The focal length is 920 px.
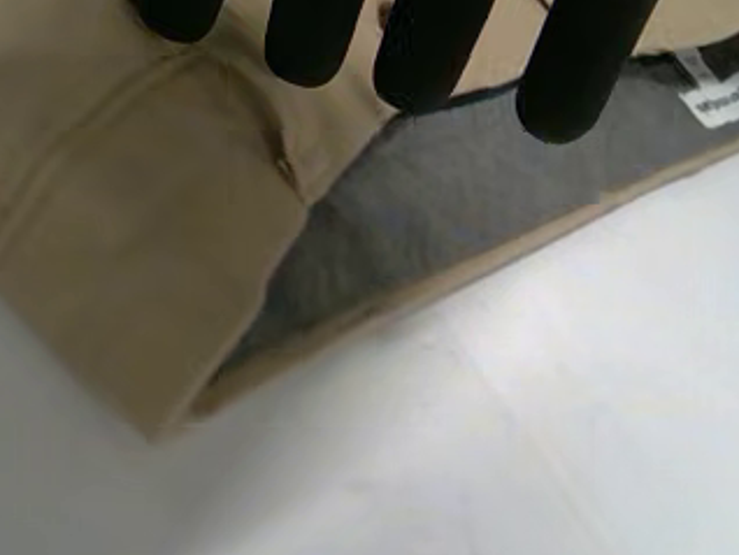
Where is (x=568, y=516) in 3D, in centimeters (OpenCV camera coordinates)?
(4.0, 4.9, 20.1)

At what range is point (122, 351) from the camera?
0.151 meters

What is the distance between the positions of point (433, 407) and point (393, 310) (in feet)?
0.073

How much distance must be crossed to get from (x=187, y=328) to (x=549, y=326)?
4.15 inches

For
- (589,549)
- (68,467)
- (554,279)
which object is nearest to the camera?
(68,467)

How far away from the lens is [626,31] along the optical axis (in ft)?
0.472

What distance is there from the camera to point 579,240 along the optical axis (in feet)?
0.861

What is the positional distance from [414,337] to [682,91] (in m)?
0.192

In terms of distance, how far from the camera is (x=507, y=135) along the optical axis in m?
0.262

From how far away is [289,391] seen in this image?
6.76 inches

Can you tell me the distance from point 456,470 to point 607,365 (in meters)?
0.068

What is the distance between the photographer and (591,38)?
0.144m

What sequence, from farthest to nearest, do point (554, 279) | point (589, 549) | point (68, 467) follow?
point (554, 279)
point (589, 549)
point (68, 467)

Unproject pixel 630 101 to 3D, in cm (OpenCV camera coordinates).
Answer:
(8.5, -5.9, 31.8)

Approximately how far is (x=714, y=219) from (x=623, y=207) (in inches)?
2.05

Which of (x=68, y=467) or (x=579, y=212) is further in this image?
(x=579, y=212)

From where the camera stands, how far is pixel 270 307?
0.178m

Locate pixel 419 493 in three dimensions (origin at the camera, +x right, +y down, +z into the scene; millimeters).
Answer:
(9, 41, 178)

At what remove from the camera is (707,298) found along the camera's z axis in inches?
11.42

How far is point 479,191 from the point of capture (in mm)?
239

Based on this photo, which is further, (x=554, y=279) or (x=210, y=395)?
(x=554, y=279)

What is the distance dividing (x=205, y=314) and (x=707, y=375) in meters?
0.160
